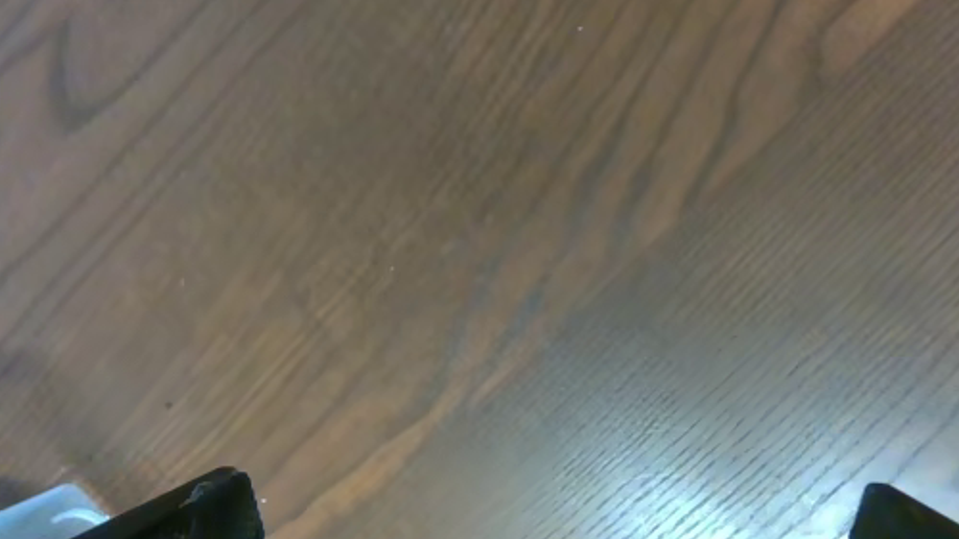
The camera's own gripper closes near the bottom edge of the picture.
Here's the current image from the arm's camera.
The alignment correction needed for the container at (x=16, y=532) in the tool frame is 30.2 centimetres left and 19.3 centimetres down.
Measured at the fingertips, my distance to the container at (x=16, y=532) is 40.5 centimetres.
